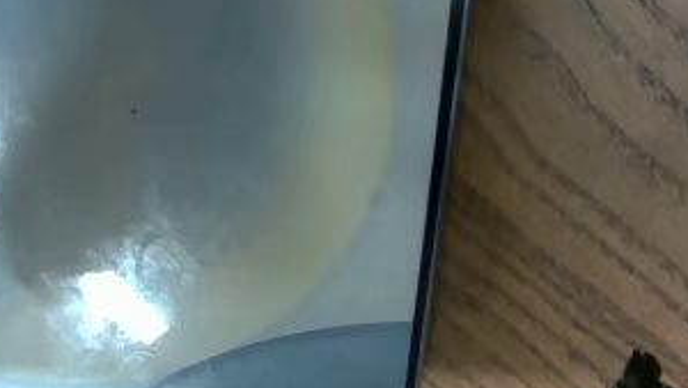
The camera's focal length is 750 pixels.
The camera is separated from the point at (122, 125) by 98 millimeters.
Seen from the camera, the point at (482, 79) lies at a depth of 108 millimeters.
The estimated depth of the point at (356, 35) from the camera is 94 millimeters.
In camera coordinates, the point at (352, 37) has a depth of 94 millimeters.
